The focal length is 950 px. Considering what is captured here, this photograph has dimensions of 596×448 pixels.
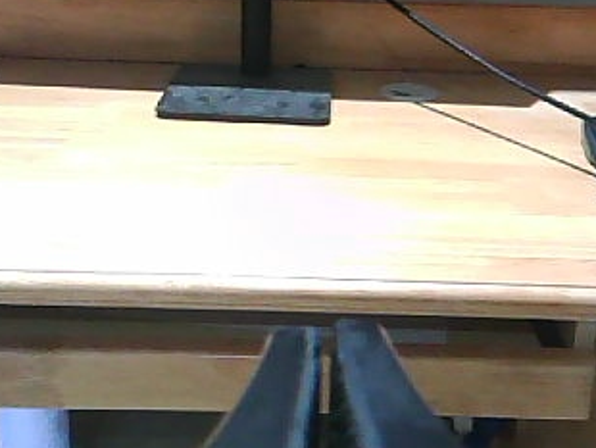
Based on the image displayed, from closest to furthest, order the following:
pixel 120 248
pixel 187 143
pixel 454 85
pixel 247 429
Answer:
1. pixel 247 429
2. pixel 120 248
3. pixel 187 143
4. pixel 454 85

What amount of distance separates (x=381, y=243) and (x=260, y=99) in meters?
0.32

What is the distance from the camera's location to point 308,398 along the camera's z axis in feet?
0.32

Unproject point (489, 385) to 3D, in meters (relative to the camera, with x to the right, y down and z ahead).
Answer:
(0.138, 0.116, 0.690)

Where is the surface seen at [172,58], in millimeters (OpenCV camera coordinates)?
(-144, -190, 1085)

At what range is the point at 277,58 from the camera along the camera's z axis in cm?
107.6

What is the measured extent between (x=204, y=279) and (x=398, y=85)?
0.48 metres

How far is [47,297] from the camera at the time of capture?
0.64 meters

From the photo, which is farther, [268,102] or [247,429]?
[268,102]

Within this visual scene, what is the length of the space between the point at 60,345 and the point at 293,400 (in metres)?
0.60

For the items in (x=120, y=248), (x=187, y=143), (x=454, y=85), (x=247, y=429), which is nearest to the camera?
(x=247, y=429)

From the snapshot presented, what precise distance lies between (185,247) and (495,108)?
0.45 m

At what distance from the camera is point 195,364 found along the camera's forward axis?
0.68 meters

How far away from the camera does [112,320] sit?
2.245 ft

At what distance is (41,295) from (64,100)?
36.9 cm

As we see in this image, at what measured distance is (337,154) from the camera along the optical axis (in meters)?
0.85

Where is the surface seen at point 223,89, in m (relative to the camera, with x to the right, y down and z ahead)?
(-0.077, -0.141, 0.986)

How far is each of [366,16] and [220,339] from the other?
52.3 cm

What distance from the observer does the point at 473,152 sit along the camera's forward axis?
0.87m

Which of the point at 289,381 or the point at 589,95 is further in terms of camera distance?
the point at 589,95

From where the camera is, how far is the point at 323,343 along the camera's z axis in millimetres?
114

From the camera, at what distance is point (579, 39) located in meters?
1.09

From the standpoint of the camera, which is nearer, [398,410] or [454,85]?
[398,410]
